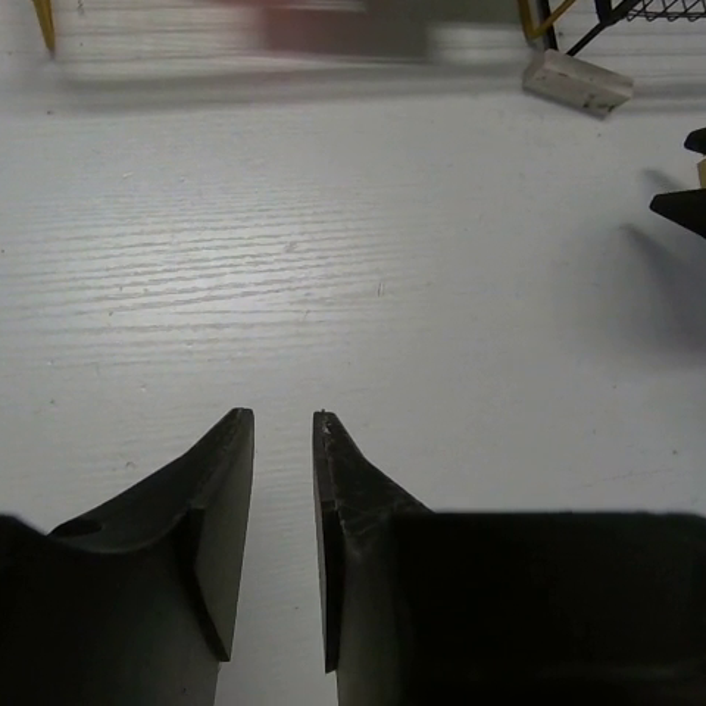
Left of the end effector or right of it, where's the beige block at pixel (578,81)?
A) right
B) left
A)
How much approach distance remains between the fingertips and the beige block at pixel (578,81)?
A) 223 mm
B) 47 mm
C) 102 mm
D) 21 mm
A)
